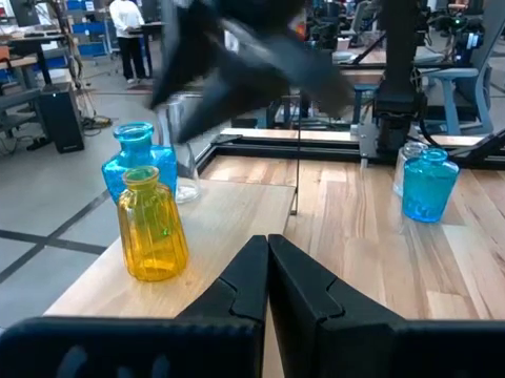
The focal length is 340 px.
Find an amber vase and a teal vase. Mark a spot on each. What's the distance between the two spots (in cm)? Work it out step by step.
Amber vase: at (153, 227), depth ≈ 33.0 cm
Teal vase: at (141, 158), depth ≈ 38.7 cm
Gap in the image plane ≈ 7.8 cm
Depth gap = 38.7 − 33.0 = 5.7 cm
Distance = √(gap in the image plane² + depth gap²) = √(7.8² + 5.7²) = 9.7 cm
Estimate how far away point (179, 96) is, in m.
0.264
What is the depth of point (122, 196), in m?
0.330
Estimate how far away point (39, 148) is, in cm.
337.2
